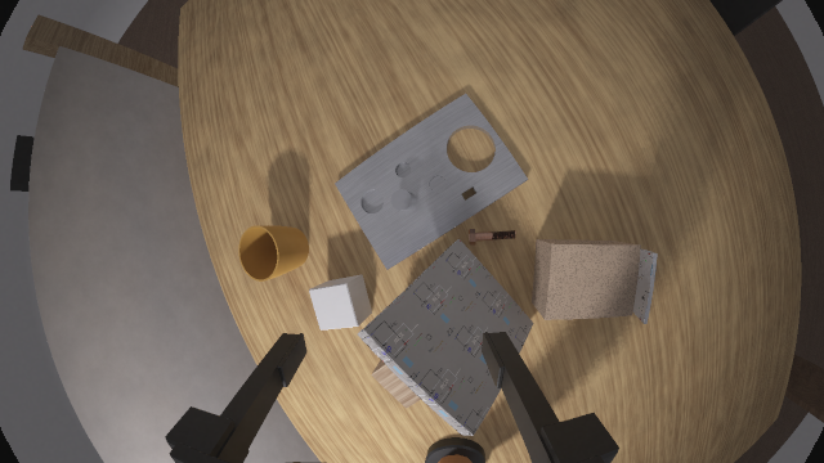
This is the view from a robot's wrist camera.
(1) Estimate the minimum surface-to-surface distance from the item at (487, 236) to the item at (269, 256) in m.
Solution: about 0.203m
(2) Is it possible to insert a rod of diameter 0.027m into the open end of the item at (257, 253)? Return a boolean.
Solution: true
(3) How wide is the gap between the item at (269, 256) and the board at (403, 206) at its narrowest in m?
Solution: about 0.076m
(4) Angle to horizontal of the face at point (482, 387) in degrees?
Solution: about 53 deg
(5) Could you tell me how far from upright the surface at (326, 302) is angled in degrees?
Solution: about 90 deg
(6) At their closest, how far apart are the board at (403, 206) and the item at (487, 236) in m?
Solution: about 0.010m
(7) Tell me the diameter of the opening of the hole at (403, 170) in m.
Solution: about 0.018m
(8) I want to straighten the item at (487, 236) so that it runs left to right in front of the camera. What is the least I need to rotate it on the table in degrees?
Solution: about 4 deg
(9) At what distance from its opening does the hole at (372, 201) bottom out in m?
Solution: about 0.008m
